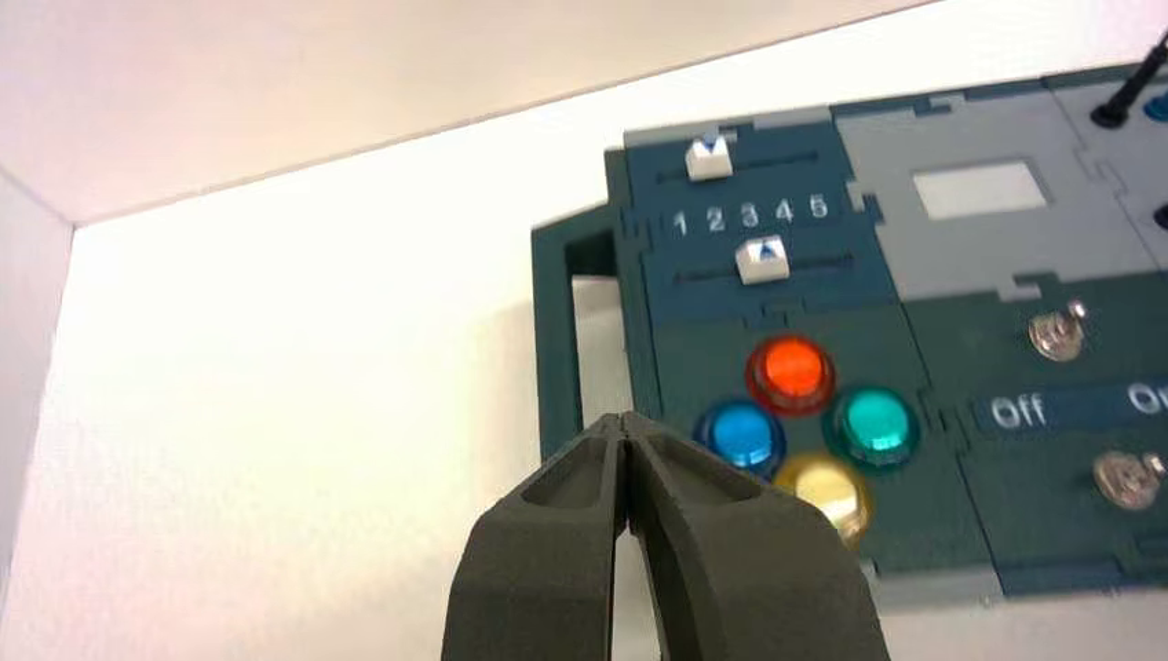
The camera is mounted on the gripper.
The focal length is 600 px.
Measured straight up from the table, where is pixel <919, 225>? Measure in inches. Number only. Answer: 3.3
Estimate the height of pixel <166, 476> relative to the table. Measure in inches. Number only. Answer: 0.0
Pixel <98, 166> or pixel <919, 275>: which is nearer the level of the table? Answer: pixel <98, 166>
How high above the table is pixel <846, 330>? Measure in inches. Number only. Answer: 3.3
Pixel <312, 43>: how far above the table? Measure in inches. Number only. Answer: 3.2
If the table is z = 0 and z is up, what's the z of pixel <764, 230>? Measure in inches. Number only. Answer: 3.4
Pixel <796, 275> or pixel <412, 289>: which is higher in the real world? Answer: pixel <796, 275>
